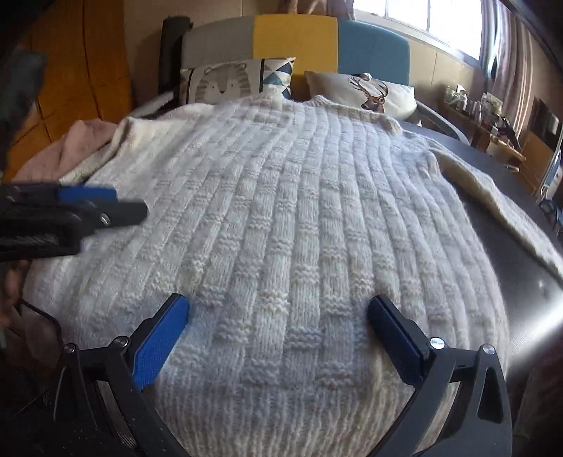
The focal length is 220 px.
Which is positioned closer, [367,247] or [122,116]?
[367,247]

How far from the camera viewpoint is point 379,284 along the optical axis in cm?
11.2

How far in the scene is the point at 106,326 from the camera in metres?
0.089

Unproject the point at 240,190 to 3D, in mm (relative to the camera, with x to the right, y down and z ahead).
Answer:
(-30, -35, 167)

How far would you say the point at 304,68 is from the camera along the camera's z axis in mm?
736

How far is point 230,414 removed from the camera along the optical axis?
68mm

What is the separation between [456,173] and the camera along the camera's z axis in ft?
0.699

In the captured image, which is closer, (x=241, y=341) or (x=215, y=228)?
(x=241, y=341)

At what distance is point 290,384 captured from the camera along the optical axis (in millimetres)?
79

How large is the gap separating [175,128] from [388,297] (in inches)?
13.80

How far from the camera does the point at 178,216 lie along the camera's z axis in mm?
149

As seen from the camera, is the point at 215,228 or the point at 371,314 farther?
the point at 215,228

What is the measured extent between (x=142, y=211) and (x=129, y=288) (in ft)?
0.202

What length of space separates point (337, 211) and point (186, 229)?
0.352ft

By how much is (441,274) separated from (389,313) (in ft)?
0.214

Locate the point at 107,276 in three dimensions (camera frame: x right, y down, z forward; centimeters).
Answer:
(-11.6, 2.8, 11.2)

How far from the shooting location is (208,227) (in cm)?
14.1

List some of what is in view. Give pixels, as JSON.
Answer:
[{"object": "desk", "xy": [510, 152]}, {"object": "headboard", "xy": [296, 39]}, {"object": "dark table", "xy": [521, 267]}]
